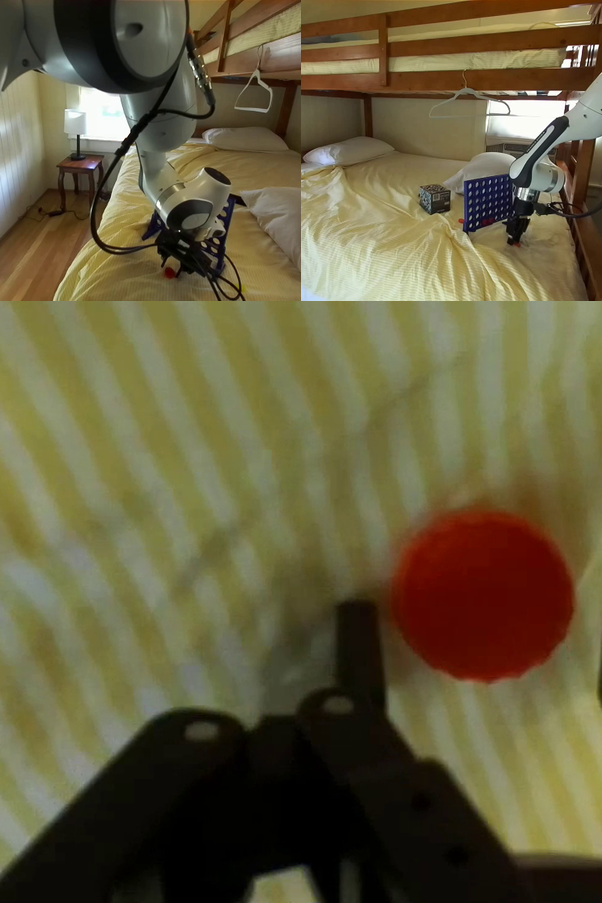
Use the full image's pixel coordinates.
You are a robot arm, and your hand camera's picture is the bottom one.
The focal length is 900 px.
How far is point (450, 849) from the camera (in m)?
0.09
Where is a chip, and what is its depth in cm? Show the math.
Location: (484, 593)
Endpoints: (395, 565), (571, 624)
Span in the image = sqrt((571 - 395)^2 + (624 - 565)^2) = 186 px
Actual span ≈ 3.3 cm
Distance = focal length * actual span / span in the image = 900 * 3.3 / 186 = 16.0 cm
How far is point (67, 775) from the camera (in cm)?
15.8
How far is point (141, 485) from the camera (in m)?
0.14
